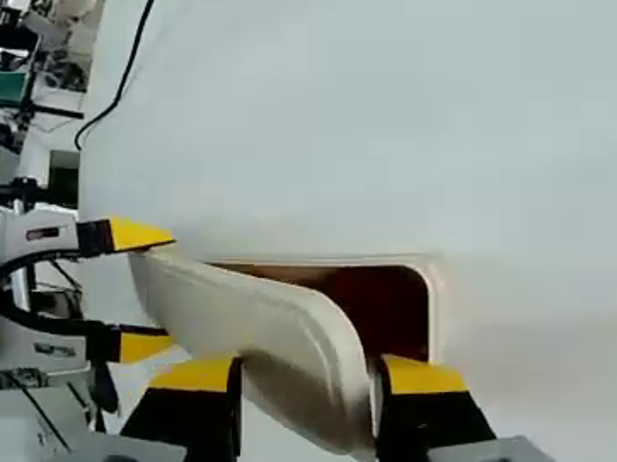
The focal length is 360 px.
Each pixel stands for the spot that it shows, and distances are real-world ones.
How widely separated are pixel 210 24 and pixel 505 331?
0.309m

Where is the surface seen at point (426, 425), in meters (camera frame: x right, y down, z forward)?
(0.028, 0.046, 0.073)

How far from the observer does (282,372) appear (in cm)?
11.2

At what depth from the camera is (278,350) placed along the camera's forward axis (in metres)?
0.112

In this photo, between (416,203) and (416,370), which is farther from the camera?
(416,203)

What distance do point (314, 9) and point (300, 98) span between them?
59 mm

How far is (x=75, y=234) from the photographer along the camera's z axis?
0.595 ft

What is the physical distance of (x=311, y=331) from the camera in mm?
100

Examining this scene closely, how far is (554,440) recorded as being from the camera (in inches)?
4.21

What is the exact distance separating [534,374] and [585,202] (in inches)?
2.77

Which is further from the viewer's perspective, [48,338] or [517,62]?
[48,338]

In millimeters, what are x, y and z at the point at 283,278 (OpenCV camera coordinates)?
(-12, 24, 180)

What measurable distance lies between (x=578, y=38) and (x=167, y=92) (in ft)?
1.090

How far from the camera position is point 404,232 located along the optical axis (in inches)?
6.21

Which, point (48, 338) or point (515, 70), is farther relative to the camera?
point (48, 338)

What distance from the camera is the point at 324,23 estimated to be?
7.31 inches

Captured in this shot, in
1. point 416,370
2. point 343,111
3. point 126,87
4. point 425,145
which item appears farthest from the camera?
point 126,87

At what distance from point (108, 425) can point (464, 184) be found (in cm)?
66.3

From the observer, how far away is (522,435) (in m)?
0.117

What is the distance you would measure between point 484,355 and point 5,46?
3.172 m

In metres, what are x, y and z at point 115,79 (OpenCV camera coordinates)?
(-0.287, -0.220, 0.445)

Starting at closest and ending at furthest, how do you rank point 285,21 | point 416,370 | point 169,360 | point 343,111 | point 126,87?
point 416,370
point 343,111
point 285,21
point 169,360
point 126,87

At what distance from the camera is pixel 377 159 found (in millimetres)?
166
